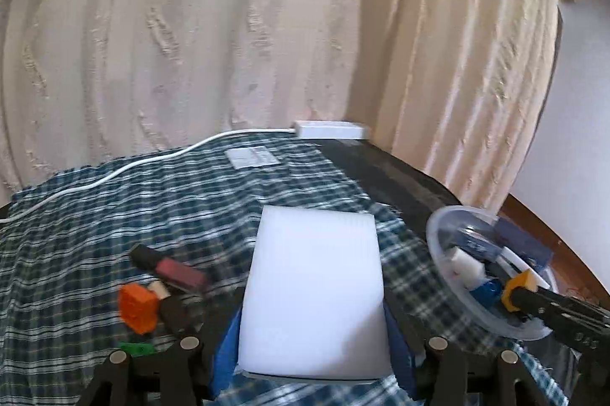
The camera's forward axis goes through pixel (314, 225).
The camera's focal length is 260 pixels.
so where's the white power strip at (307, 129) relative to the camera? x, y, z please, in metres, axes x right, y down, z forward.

(-0.008, -0.202, 0.517)

